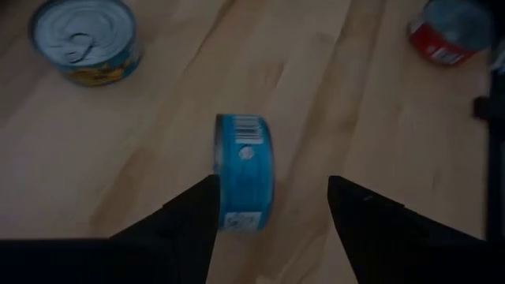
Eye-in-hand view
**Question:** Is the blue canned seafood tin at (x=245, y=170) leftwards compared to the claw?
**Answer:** yes

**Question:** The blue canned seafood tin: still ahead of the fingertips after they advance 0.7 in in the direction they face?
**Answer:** yes

